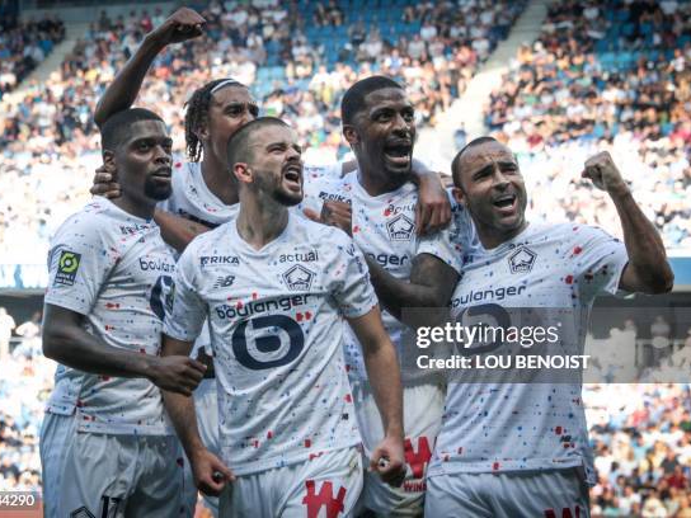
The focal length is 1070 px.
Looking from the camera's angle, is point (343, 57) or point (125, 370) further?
point (343, 57)

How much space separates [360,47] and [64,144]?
6.17m

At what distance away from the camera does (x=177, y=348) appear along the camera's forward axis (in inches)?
169

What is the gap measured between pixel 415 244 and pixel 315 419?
110cm

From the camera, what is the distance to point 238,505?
407cm

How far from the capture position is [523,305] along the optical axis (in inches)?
171

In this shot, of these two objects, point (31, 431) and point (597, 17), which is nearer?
point (31, 431)

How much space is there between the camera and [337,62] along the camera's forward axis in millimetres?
21562

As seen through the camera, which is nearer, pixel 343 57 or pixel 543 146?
pixel 543 146

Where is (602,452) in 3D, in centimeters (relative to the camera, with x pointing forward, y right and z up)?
(1194, 286, -216)

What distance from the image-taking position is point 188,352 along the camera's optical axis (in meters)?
4.34

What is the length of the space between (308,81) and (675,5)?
7264mm

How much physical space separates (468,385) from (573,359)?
1.43ft

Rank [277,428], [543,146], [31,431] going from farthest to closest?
[543,146], [31,431], [277,428]

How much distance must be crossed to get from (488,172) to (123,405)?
1852mm

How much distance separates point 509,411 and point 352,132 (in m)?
1.57

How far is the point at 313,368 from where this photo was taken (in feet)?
13.2

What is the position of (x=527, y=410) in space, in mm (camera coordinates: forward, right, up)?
(4229, 719, -599)

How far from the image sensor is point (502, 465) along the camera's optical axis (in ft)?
13.8

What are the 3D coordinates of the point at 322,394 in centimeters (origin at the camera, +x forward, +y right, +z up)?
(401, -9, -51)

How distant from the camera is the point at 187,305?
4.23 metres

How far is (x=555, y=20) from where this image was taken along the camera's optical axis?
2137cm

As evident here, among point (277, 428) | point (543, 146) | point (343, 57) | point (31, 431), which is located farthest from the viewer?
point (343, 57)
